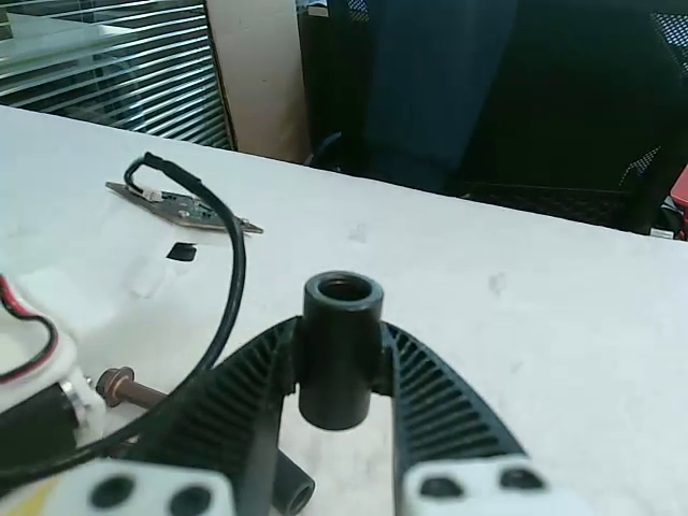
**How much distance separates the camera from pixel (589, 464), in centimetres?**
about 22.7 cm

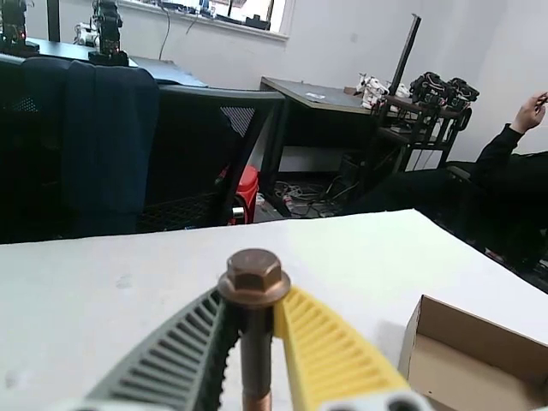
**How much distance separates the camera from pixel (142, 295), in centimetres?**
about 47.9 cm

